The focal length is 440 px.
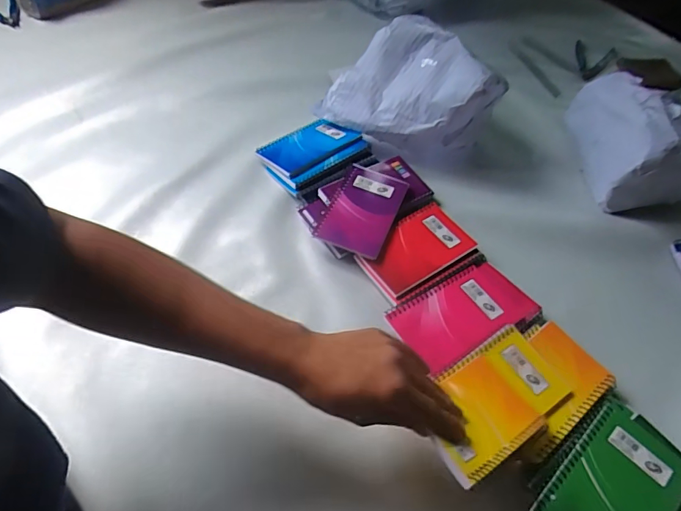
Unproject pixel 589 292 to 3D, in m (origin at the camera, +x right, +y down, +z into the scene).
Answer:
(0.315, 0.047, 0.557)

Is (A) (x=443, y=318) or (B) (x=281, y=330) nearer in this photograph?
(B) (x=281, y=330)

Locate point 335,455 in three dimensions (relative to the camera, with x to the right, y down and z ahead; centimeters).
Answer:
(-0.4, 18.6, 41.0)

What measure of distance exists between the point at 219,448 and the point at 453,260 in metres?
0.318

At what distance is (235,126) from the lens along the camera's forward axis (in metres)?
0.656

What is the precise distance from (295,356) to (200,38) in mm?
707

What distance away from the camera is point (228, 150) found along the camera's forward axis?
629 millimetres

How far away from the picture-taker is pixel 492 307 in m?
0.484

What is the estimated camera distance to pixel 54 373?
418mm

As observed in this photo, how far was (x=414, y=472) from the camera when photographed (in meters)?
0.405

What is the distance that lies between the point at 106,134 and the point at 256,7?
0.412 metres

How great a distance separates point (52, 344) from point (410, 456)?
0.359 metres

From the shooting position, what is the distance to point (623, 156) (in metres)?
0.550

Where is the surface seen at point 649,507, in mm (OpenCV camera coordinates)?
(250, 204, 357)

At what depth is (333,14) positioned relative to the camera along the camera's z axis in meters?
0.899

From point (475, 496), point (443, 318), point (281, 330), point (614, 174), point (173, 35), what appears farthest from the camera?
point (173, 35)

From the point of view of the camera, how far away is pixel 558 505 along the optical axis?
35.6cm

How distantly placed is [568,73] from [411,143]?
16.00 inches

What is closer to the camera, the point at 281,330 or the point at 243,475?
the point at 281,330

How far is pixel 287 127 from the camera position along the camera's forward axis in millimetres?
649

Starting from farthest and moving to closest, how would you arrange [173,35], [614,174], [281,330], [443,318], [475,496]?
1. [173,35]
2. [614,174]
3. [443,318]
4. [475,496]
5. [281,330]

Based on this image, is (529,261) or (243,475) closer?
(243,475)

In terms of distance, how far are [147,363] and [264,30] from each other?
661mm
